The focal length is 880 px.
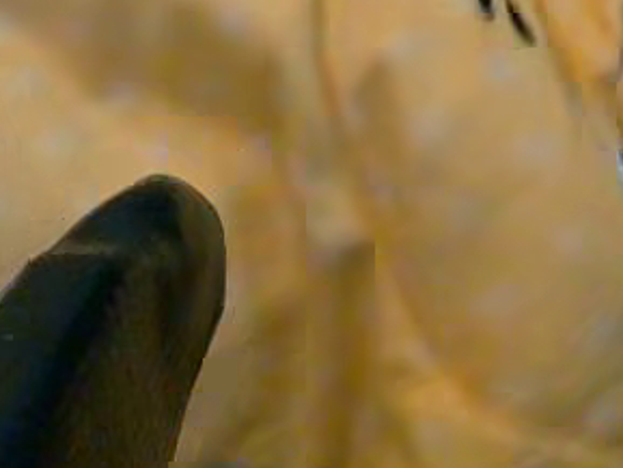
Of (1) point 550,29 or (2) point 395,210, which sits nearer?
(2) point 395,210

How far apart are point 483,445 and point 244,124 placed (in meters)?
0.118

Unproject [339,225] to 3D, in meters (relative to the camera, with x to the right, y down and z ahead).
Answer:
(0.008, -0.002, 0.263)

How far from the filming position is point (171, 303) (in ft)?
0.293

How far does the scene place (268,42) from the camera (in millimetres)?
261

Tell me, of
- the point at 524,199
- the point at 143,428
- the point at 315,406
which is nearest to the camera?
the point at 143,428

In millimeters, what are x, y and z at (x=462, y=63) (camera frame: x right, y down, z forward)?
(43, -48, 246)

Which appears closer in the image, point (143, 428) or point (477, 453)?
point (143, 428)

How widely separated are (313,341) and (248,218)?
43mm

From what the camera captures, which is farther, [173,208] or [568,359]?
[568,359]

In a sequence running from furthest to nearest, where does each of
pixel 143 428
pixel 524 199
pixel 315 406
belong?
pixel 315 406 → pixel 524 199 → pixel 143 428

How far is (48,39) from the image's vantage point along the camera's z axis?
28.9 centimetres

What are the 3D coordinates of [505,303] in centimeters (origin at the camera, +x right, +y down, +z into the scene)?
(5.3, 1.9, 24.1)

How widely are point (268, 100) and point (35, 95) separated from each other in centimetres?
7.4

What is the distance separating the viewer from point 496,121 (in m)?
0.241

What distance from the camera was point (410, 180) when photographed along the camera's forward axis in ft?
0.816

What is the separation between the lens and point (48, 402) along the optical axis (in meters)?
0.067

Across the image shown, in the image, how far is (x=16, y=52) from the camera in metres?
0.289

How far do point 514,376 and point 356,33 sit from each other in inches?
4.22

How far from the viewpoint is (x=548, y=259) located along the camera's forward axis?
0.237 metres

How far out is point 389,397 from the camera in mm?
267

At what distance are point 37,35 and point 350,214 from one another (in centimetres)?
11.7

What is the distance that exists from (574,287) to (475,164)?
0.142 ft
